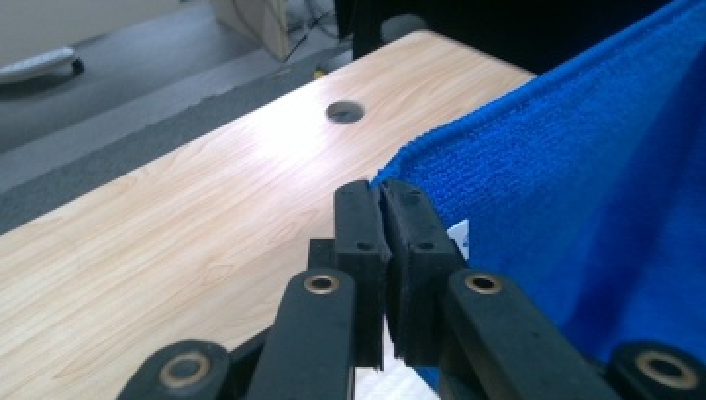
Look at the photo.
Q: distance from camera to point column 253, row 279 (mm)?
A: That's 374 millimeters.
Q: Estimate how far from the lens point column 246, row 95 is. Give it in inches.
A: Around 62.7 inches.
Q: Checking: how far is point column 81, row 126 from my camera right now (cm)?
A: About 145.2 centimeters.
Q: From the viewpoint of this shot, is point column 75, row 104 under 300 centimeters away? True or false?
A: True
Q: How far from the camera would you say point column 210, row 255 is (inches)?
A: Close to 15.4 inches.
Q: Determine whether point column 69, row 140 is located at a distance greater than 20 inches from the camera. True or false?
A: True
